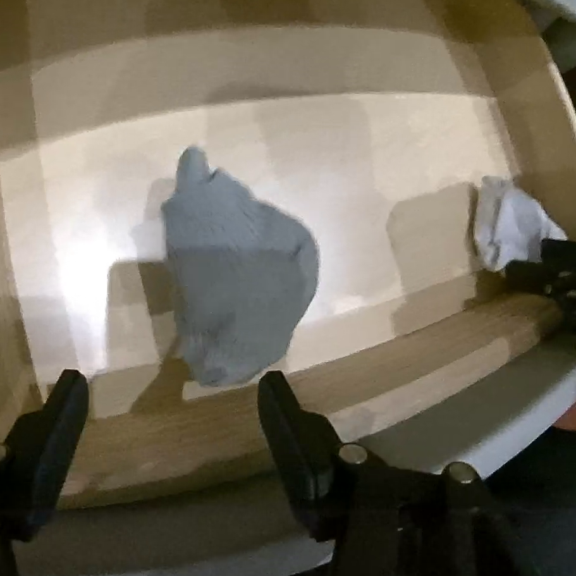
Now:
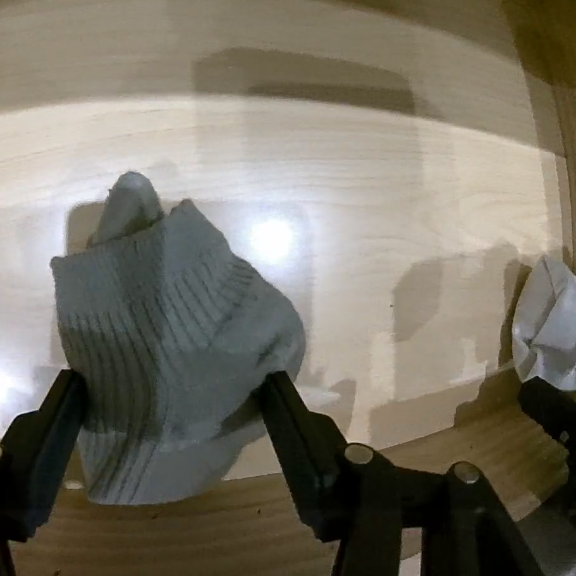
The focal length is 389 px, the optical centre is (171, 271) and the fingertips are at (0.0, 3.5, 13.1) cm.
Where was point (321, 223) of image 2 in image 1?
[314, 178]
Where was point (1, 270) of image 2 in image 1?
[93, 241]
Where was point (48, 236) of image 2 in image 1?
[124, 212]
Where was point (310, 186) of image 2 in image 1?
[302, 154]
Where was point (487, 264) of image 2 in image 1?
[448, 190]
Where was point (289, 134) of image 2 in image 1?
[278, 122]
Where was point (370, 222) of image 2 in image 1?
[351, 172]
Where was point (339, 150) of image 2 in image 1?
[317, 126]
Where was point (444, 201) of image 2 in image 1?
[406, 150]
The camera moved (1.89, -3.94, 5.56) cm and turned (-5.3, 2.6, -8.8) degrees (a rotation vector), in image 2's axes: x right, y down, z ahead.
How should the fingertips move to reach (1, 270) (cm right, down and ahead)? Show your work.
Match in image 1: (93, 241)
Lens distortion: too large to triangulate
Estimated depth ~ 13.6 cm
Right of the camera ~ -6.4 cm
Down from the camera ~ 0.0 cm
From the fingertips = (right, down, depth) - fingertips = (-6.4, 0.0, 13.6) - (0.0, 3.5, 13.1) = (-6.4, -3.5, 0.5) cm
Between the fingers? no
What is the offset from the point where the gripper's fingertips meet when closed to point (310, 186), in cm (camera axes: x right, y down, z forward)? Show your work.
Match in image 1: (302, 154)
Lens distortion: too large to triangulate
Estimated depth ~ 14.0 cm
Right of the camera ~ 5.3 cm
Down from the camera ~ -3.3 cm
From the fingertips = (right, down, depth) - fingertips = (5.3, -3.3, 14.0) - (0.0, 3.5, 13.1) = (5.3, -6.8, 0.9) cm
Between the fingers? no
